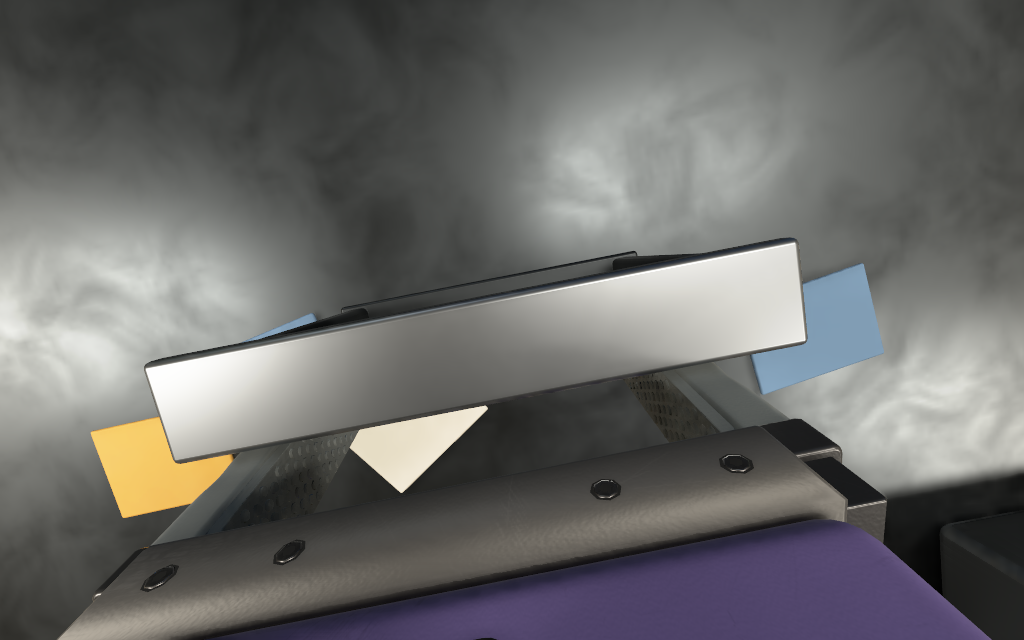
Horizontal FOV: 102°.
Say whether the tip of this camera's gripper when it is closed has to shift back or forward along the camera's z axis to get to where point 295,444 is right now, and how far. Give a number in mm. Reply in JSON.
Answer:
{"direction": "back", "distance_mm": 59}

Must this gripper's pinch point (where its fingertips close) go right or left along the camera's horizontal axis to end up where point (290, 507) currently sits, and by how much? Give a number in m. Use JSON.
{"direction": "left", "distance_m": 0.050}

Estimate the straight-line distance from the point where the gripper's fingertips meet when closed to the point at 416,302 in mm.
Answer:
83

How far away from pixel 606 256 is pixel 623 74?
10.3cm

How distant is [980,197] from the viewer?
0.251 meters

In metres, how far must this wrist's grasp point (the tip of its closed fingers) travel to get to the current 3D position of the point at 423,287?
0.089

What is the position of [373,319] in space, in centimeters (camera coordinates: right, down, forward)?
(-3.7, 0.0, 11.2)

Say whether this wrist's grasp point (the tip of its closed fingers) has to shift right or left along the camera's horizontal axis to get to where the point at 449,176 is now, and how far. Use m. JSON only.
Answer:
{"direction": "left", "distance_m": 0.025}

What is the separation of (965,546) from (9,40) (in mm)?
635

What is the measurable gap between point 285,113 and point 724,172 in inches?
10.10

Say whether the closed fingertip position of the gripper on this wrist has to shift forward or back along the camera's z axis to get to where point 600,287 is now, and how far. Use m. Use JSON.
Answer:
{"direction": "back", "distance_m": 0.073}

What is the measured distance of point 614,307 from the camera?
112 mm

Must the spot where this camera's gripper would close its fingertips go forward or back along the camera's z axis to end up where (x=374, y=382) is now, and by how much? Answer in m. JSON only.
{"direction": "back", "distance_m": 0.071}

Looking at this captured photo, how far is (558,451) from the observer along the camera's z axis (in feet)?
0.881

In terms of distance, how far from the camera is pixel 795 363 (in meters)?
0.260

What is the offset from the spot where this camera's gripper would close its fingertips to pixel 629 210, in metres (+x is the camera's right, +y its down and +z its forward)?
(0.082, -0.085, 0.064)

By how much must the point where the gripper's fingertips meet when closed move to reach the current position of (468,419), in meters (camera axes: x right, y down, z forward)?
(-0.015, 0.043, 0.077)

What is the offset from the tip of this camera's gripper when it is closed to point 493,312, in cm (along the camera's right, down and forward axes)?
(0.7, -2.2, -7.3)

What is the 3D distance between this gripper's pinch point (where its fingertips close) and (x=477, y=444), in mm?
103

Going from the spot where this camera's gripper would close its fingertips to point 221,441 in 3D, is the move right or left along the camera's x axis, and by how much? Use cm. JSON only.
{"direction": "left", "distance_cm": 6.8}
